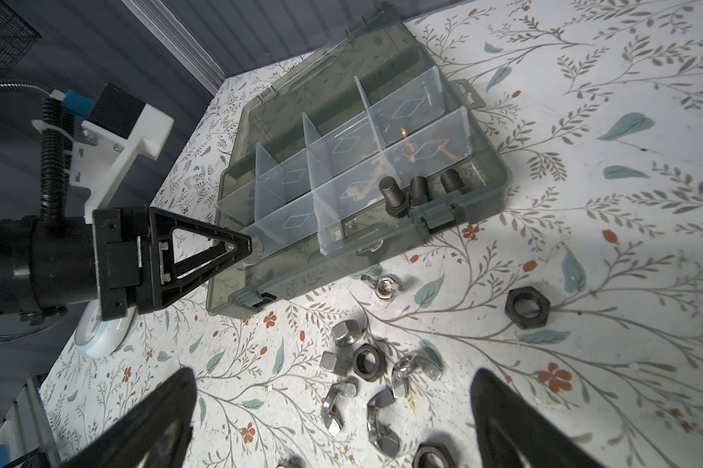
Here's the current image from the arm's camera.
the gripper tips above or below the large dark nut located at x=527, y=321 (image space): Below
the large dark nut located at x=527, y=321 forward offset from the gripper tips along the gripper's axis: 3 inches
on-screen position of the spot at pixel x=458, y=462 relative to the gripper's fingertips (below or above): Below
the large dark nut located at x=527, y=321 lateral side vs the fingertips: Right
